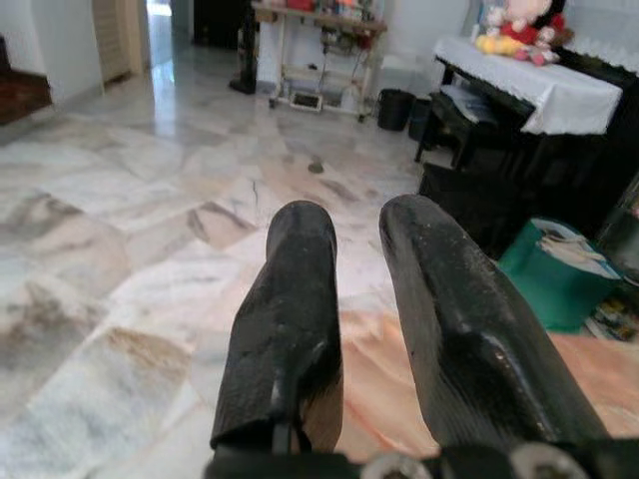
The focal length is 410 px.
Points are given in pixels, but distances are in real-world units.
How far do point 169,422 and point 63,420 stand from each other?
24.0cm

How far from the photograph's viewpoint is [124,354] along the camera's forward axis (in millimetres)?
1113

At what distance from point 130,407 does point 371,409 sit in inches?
36.95

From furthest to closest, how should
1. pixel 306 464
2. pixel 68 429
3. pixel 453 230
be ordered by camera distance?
pixel 68 429
pixel 453 230
pixel 306 464

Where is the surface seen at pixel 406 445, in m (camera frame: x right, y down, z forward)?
(0.055, 0.131, 0.247)

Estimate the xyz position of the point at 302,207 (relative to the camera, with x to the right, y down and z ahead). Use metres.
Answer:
(-0.003, -0.006, 0.089)

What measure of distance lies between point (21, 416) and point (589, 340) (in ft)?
3.780

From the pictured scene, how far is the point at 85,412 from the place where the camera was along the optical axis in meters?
0.966

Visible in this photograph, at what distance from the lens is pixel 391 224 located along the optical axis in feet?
0.283

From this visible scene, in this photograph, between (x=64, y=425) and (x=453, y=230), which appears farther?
(x=64, y=425)

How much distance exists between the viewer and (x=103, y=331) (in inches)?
45.98

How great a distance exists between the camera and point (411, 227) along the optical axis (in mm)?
75

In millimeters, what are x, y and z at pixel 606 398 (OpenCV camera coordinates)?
(221, 126, 306)

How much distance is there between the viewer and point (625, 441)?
0.061 m

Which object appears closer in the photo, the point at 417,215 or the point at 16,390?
the point at 417,215

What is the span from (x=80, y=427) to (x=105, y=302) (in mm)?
414

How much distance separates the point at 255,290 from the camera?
69mm

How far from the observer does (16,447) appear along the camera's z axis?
34.93 inches

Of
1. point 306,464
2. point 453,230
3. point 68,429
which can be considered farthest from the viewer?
point 68,429

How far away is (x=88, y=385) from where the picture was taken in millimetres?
1024

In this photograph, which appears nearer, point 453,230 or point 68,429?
point 453,230

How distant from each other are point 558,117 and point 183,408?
1572mm
